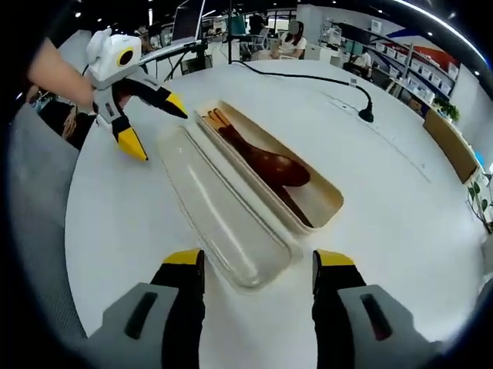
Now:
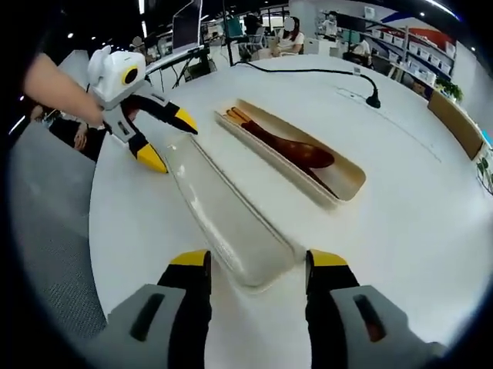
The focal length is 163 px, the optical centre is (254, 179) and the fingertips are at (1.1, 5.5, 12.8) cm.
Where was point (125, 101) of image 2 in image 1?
[117, 83]
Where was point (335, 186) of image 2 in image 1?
[308, 207]
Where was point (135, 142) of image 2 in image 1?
[118, 125]
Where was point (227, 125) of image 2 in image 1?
[205, 128]
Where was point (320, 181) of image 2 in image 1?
[292, 200]
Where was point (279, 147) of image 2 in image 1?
[251, 159]
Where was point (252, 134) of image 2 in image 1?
[226, 141]
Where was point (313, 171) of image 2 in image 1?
[285, 189]
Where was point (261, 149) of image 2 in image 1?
[233, 159]
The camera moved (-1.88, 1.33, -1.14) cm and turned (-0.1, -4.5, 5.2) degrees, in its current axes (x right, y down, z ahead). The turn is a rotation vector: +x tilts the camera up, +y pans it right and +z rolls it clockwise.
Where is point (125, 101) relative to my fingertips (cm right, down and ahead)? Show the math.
Same point in image 1: (117, 83)
Lens distortion: too large to triangulate
Depth ≈ 16.2 cm
Right of the camera ≈ -19.1 cm
Down from the camera ≈ -11.5 cm
Offset = (right, down, depth) - fingertips = (-19.1, -11.5, 16.2) - (1.1, 5.5, 12.8) = (-20.2, -17.0, 3.4) cm
Would closing now pinch that exact spot? no
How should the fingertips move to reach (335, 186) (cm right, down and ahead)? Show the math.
Same point in image 1: (308, 207)
Lens distortion: small
Without the rotation = (308, 207) rotated by (0.1, 4.5, -5.2) degrees = (325, 202)
Shift in y = 202 - 186 = 16 px
Pixels from centre = 202 - 179 = 23 px
Depth = (focal length · move down - pixels from centre · move ahead) / shift = (163 · 1.33 - 23 · (-1.14)) / 16 = (216.79 - (-26.22)) / 16 = 243.01 / 16 = 15.2 cm
Right of the camera ≈ 8.2 cm
Down from the camera ≈ 0.7 cm
Offset = (right, down, depth) - fingertips = (8.2, 0.7, 15.2) - (1.1, 5.5, 12.8) = (7.1, -4.8, 2.4) cm
Would closing now pinch that exact spot? no
